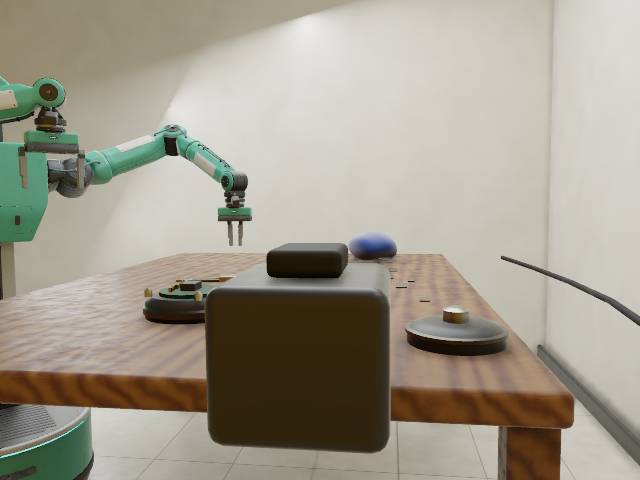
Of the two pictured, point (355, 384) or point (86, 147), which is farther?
point (86, 147)

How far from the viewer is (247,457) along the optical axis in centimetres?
200.4

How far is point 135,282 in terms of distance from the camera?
159.1 cm

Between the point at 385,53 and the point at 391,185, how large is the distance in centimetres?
79.0

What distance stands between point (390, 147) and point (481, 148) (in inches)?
21.14

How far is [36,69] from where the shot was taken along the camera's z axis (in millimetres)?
3507

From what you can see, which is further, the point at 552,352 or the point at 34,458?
the point at 552,352

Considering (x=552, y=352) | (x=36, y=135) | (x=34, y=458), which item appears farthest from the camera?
(x=552, y=352)

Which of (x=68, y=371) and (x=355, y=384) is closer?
(x=355, y=384)

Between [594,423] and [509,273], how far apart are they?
1101 millimetres

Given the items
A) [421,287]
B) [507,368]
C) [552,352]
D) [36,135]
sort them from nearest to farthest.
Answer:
[507,368], [36,135], [421,287], [552,352]

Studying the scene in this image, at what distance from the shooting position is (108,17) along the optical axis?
11.210ft

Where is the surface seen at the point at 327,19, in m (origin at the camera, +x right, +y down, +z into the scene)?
(0.045, -1.336, 3.240)

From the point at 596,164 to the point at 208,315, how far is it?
2.40 meters

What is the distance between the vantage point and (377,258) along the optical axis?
2.18 metres

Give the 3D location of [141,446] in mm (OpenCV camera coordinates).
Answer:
(-701, 811, 2100)

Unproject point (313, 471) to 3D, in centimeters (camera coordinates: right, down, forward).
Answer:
(-2.3, 82.1, 189.7)

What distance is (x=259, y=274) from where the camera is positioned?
590 millimetres

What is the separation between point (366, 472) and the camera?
1.89 metres

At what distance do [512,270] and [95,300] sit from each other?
2555mm

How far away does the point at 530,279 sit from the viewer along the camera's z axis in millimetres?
3201

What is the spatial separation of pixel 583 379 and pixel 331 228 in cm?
160.1

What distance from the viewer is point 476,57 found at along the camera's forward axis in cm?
314.5
